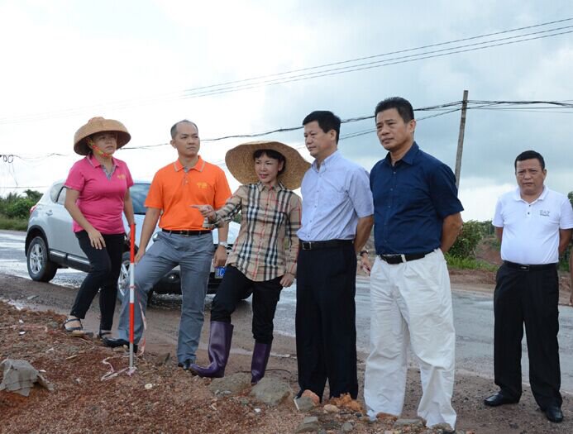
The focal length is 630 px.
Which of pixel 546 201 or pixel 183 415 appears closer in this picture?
pixel 183 415

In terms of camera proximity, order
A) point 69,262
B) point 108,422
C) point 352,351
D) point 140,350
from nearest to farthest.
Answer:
1. point 108,422
2. point 352,351
3. point 140,350
4. point 69,262

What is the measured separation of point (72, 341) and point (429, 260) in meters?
3.21

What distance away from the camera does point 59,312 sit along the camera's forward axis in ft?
27.0

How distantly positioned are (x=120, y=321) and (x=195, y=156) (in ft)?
5.23

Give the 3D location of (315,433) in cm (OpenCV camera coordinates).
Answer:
(17, 124, 359)

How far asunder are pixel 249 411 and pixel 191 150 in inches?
86.3

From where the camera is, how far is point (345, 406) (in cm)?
423

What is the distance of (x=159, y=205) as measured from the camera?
5.24 meters

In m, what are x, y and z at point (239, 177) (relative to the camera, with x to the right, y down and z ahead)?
(-0.39, -0.32, 5.14)

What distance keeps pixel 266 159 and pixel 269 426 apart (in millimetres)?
2039

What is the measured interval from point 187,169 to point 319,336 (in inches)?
68.4

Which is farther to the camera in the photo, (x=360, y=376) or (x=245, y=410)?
(x=360, y=376)

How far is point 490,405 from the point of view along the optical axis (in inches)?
203

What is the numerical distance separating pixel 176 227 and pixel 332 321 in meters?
1.53

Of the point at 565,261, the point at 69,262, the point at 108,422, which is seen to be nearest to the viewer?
the point at 108,422

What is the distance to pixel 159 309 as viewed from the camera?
885cm

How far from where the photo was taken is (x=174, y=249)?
5168mm

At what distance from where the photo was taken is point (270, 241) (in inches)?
191

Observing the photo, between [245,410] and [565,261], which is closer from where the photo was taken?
[245,410]

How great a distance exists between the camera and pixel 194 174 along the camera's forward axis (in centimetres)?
518

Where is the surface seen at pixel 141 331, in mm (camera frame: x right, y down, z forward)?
(-1215, 958, 5266)

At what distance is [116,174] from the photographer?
5.73m
